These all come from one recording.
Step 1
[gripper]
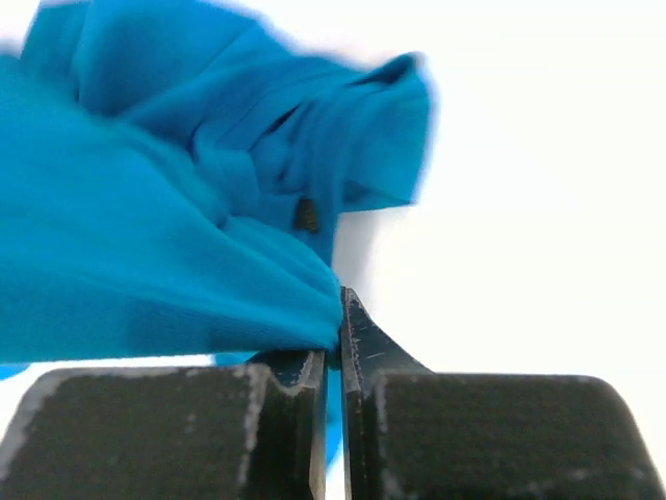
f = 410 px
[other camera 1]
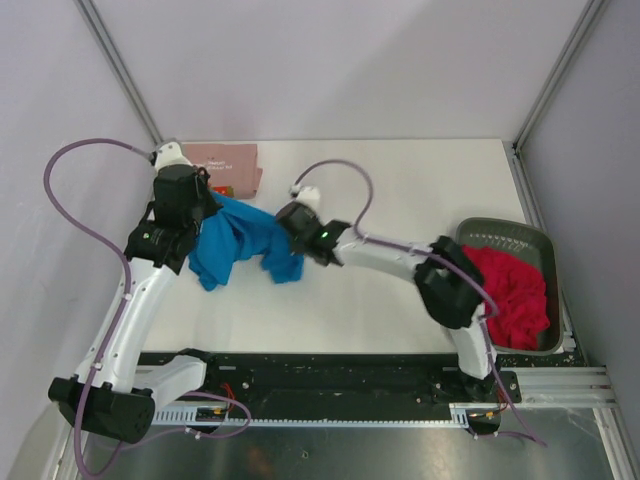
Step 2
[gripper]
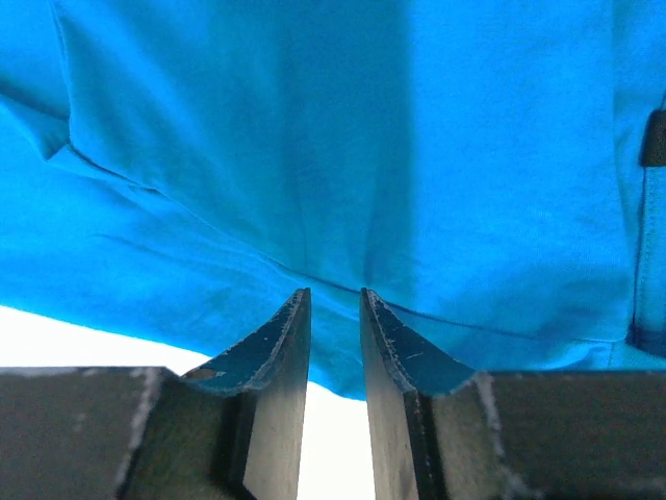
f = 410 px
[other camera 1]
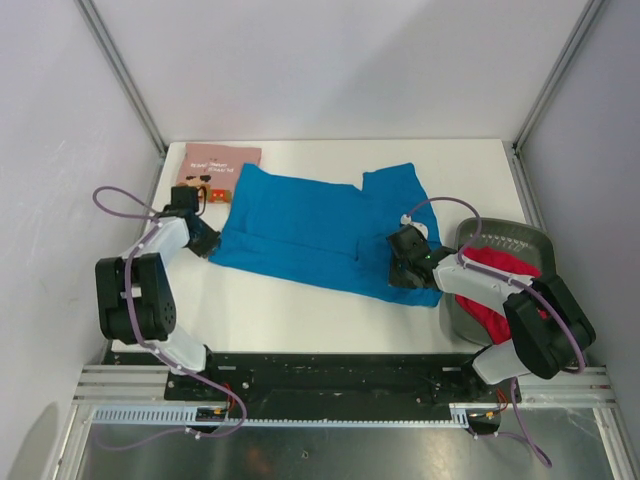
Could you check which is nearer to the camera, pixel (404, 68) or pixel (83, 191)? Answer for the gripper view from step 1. pixel (83, 191)
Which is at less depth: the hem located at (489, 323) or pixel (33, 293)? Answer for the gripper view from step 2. the hem located at (489, 323)
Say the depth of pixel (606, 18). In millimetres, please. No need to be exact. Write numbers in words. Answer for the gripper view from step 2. one hundred thirteen millimetres
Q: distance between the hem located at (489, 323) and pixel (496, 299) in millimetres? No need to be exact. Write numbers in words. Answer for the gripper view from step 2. ten millimetres
